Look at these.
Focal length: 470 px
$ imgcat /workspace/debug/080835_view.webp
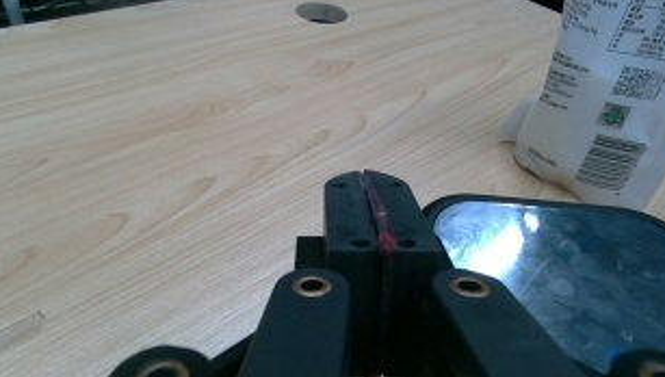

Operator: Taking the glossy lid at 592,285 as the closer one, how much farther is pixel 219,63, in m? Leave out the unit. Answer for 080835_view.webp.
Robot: 0.250
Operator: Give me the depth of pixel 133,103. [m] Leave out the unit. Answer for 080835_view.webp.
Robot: 0.300
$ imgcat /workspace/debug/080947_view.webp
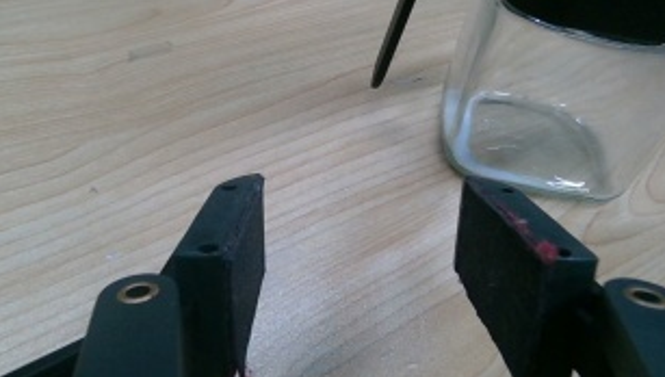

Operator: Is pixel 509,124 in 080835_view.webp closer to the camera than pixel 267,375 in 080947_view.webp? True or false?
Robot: False
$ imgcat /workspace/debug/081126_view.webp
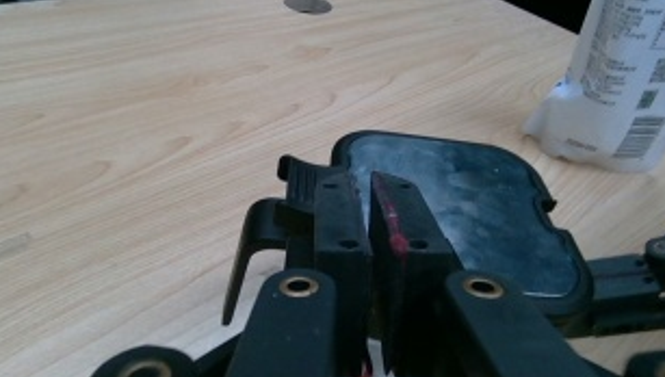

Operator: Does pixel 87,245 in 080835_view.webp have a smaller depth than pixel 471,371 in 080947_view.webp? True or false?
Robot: False
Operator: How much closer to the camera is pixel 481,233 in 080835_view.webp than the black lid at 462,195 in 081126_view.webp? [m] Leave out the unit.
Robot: 0.029
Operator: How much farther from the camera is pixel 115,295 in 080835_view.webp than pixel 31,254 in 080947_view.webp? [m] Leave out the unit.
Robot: 0.057
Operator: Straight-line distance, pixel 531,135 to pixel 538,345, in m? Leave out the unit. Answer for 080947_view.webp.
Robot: 0.107
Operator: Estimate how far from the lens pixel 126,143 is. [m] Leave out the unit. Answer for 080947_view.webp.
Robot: 0.177
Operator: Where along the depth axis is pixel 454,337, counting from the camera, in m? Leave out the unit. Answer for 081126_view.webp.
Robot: 0.067
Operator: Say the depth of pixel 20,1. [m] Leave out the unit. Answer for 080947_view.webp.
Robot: 0.241
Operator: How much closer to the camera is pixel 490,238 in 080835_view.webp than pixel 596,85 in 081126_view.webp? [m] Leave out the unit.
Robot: 0.174
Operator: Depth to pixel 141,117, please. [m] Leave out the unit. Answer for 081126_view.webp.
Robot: 0.294
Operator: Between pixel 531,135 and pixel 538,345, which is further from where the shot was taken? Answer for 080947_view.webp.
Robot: pixel 531,135
